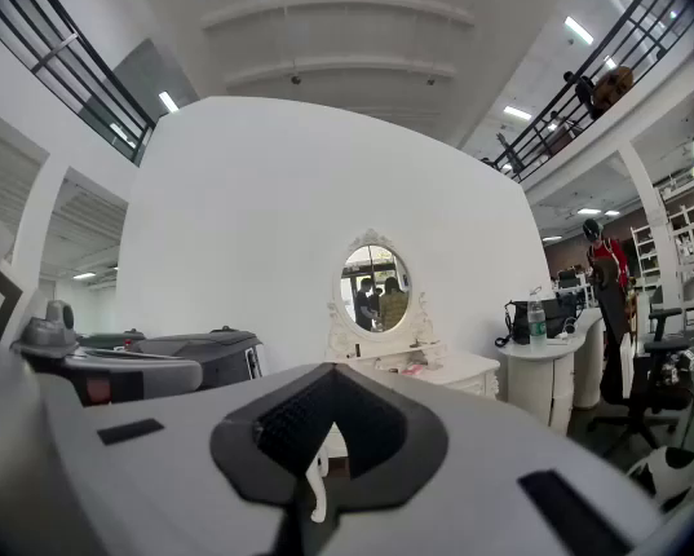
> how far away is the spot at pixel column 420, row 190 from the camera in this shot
Around 1.34m.
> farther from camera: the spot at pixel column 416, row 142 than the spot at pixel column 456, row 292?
Yes.
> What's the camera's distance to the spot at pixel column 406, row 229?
Around 1.27m.
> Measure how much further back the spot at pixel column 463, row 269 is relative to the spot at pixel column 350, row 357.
Around 0.26m.
